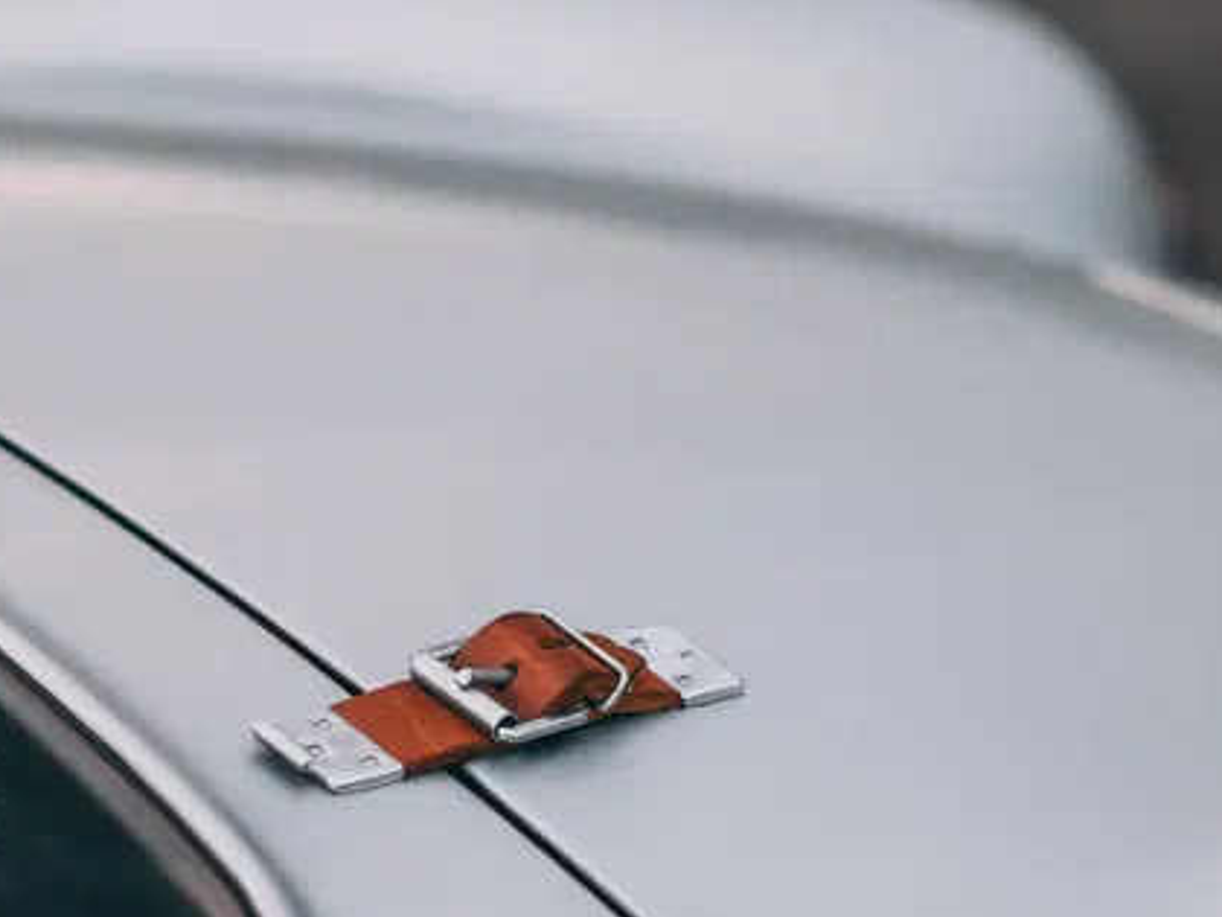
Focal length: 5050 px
1. Tell me the width of the leather strap with buckle at pixel column 498, row 697 in the real world. (Unit: feet) Just the number.
0.1
2. How wide must the gripper open to fit around the brown leather strap at pixel column 525, row 691? (Unit: feet) Just the number.
0.1
3. In this picture, how far from the camera is the leather strap with buckle at pixel column 498, row 697? (Unit: feet) Just the number.
4.6
